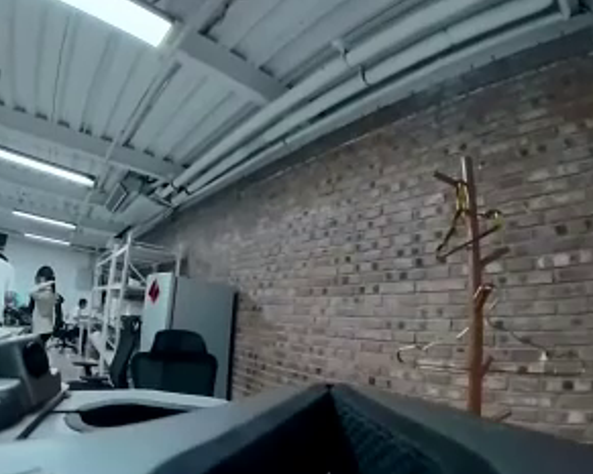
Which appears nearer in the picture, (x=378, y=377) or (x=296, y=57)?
(x=378, y=377)

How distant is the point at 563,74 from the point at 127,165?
3679 mm

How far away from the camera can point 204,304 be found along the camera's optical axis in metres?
2.219

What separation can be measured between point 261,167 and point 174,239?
78.29 inches

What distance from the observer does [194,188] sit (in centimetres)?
304.4

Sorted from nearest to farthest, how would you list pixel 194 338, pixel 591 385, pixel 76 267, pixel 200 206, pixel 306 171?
1. pixel 591 385
2. pixel 194 338
3. pixel 306 171
4. pixel 200 206
5. pixel 76 267

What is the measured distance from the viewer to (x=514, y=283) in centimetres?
99.3

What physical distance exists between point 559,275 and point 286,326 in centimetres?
152.9

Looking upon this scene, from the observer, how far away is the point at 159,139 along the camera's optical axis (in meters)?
2.984

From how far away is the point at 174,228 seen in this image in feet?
13.344

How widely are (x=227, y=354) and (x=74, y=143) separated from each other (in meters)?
2.576

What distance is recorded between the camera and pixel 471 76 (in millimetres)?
1295

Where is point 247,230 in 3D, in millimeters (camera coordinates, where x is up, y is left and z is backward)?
(51, 404, -2544)

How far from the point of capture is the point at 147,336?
2148 mm

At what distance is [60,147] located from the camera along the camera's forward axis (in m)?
2.749

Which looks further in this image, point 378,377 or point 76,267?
point 76,267

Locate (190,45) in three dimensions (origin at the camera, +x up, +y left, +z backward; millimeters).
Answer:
(1118, 644, -1629)

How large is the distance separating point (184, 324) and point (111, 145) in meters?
2.164

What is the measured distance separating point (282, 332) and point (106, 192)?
334.6 centimetres

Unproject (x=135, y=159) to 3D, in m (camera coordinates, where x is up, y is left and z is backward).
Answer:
(0.841, 1.771, -3.190)

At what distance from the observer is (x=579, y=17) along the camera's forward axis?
0.872 metres

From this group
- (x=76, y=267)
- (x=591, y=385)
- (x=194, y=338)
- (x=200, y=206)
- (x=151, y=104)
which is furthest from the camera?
(x=76, y=267)

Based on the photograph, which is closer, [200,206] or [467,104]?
[467,104]
